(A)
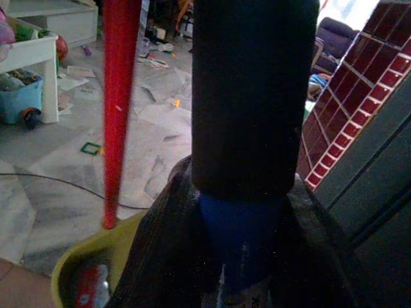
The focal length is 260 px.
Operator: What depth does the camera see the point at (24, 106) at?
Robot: 1.172 metres
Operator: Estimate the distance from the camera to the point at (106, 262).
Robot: 0.556 metres
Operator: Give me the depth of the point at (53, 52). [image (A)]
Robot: 1.089 metres
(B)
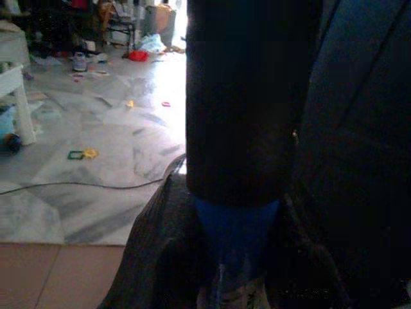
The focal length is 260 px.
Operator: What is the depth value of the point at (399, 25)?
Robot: 0.557 metres
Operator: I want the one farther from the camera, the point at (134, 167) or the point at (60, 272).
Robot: The point at (134, 167)
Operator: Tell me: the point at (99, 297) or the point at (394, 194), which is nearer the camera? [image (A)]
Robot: The point at (394, 194)
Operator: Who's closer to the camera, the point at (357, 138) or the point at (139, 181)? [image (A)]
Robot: The point at (357, 138)
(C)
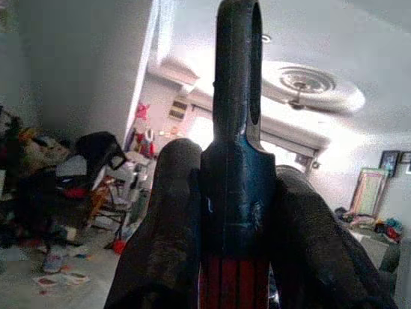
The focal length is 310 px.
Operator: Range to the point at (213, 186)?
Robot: 0.080 metres
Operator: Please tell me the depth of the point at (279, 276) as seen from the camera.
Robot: 0.074 metres
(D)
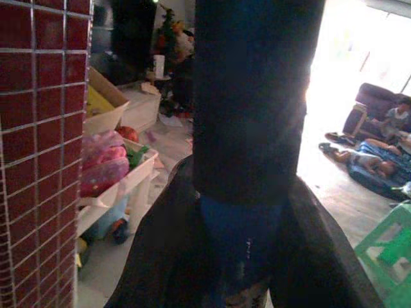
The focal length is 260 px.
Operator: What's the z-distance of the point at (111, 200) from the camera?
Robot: 0.794 metres
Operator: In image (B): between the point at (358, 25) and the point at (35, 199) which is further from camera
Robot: The point at (35, 199)
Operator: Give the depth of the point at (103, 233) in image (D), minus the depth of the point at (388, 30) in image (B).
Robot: 0.479 metres
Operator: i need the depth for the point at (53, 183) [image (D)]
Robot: 0.426 metres
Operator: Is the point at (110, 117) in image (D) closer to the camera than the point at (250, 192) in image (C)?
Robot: No
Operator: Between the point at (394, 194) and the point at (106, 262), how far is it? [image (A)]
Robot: 0.539 metres
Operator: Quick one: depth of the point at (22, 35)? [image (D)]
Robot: 0.287 metres
